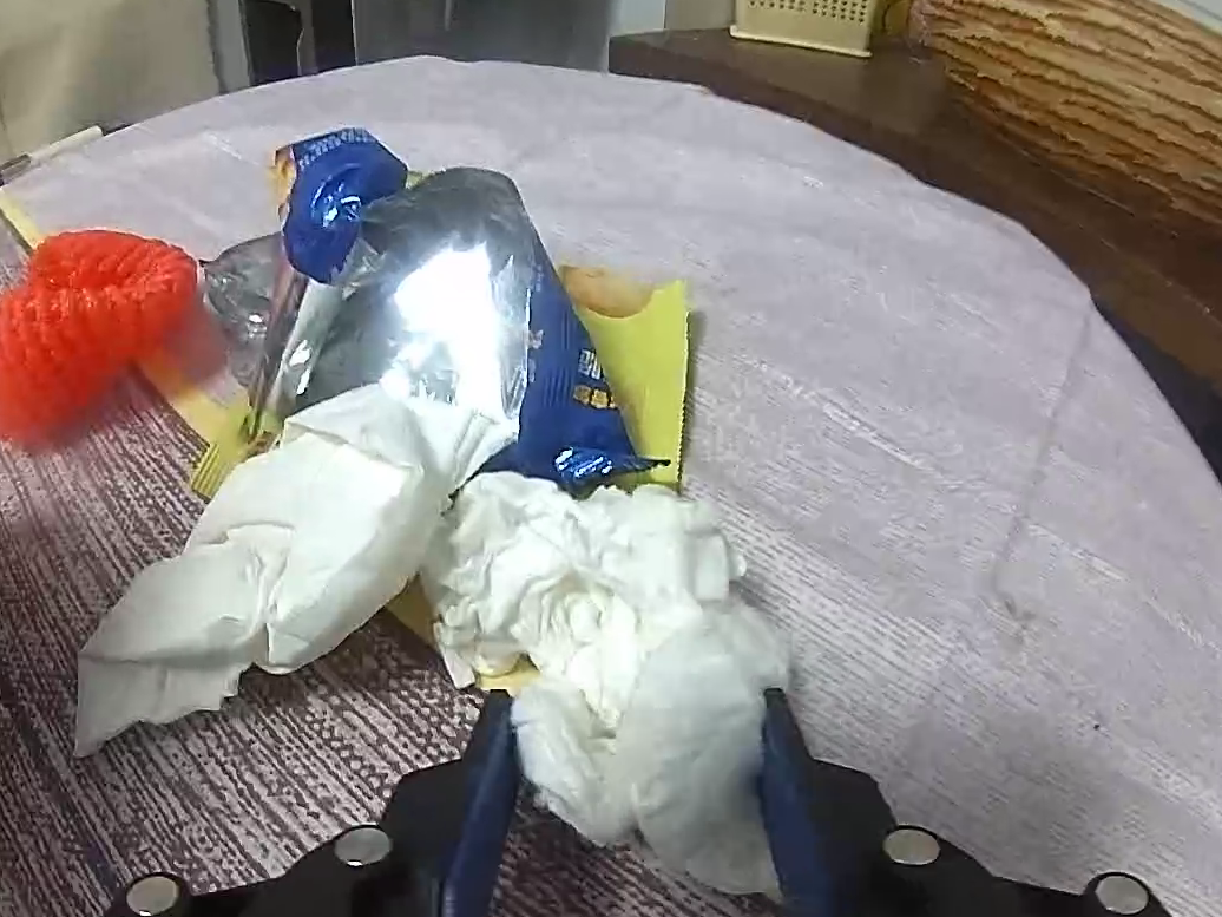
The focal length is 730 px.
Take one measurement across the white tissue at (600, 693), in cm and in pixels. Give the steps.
Actual size: about 6.1 cm
Edge pixels: (591, 839), (613, 490)
Size in the image = sqrt((613 - 591)^2 + (839 - 490)^2) = 350 px
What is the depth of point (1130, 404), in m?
0.21
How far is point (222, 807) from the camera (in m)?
0.12
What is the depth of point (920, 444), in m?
0.19
